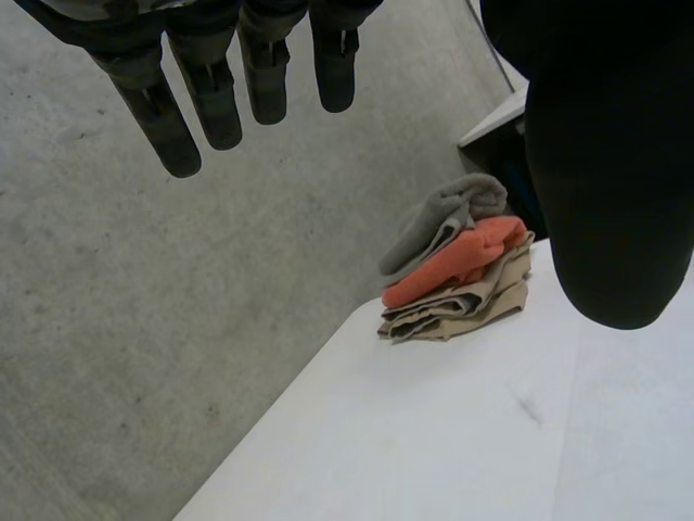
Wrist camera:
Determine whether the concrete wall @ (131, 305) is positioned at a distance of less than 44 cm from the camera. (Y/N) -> N
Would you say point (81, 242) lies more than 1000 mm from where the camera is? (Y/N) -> N
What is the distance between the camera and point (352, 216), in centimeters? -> Roughly 112.4 cm from the viewpoint.
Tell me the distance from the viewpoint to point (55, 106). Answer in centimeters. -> Approximately 67.5 cm.
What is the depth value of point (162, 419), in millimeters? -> About 651 mm from the camera.
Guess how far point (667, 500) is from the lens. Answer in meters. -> The depth is 0.268 m.
